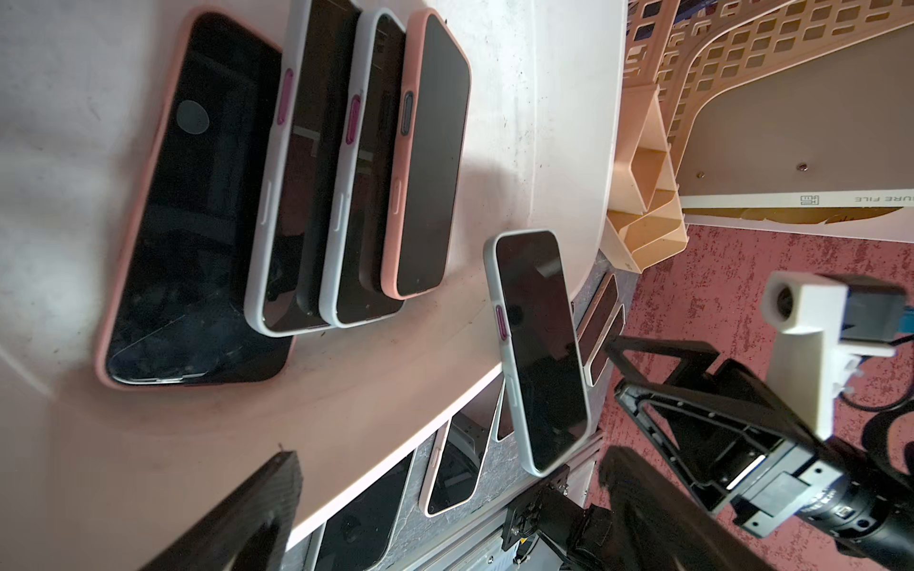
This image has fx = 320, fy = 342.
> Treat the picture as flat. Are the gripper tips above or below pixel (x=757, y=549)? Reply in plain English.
The gripper tips appear above pixel (x=757, y=549) in the picture.
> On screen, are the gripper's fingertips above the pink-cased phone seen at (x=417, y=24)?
No.
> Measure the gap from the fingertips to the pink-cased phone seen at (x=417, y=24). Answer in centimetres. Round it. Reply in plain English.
19 cm, roughly.
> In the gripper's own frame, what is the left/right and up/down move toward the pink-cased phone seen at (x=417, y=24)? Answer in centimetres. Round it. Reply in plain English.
Go 2 cm left and 13 cm up.
